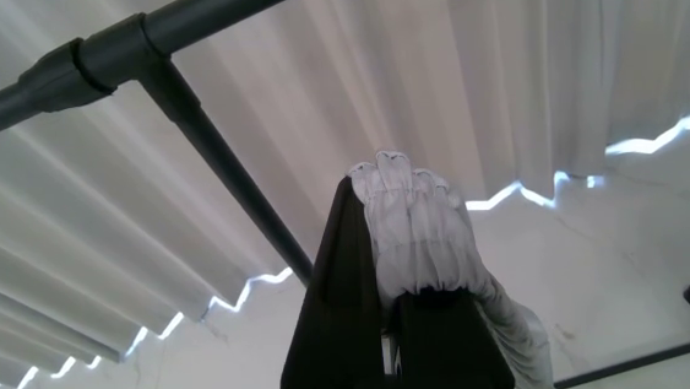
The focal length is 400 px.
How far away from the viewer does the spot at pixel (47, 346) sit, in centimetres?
approx. 148 centimeters
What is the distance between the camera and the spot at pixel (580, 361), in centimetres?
approx. 102 centimeters
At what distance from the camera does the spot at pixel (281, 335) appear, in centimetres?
approx. 138 centimeters
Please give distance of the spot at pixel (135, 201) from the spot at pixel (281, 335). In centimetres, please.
approx. 66 centimeters
